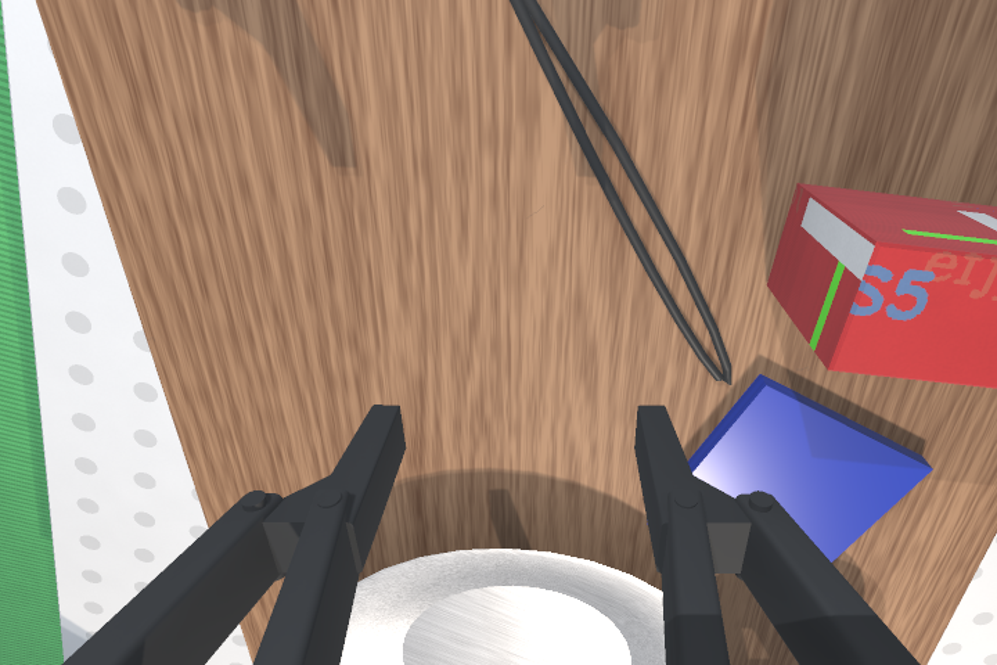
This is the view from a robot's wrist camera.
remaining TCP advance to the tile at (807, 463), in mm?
43 millimetres

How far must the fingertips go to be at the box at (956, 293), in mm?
108 millimetres

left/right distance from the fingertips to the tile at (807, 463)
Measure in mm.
right by 102 millimetres

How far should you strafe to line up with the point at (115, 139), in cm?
left by 12.1 centimetres

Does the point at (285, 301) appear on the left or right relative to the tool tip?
left

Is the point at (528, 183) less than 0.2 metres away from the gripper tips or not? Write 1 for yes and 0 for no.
1

